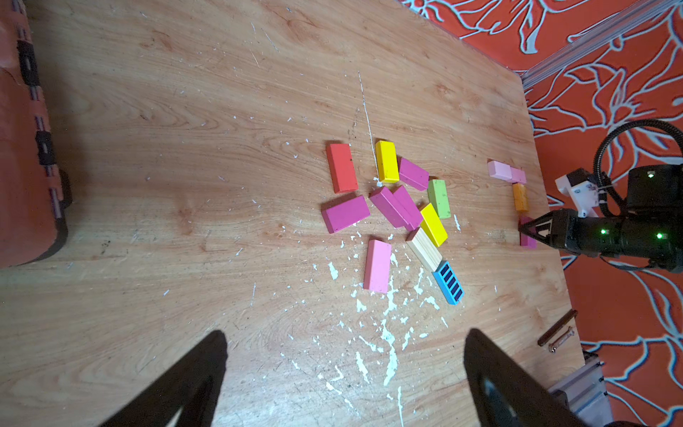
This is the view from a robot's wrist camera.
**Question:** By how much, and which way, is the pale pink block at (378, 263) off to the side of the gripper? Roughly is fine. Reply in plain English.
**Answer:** The left/right gap between the gripper fingers and the pale pink block at (378, 263) measures 4 centimetres to the right.

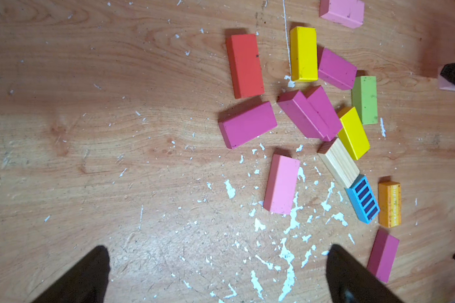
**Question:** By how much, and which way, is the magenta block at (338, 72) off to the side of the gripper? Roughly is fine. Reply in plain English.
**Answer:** The left/right gap between the gripper fingers and the magenta block at (338, 72) measures 15 centimetres to the right.

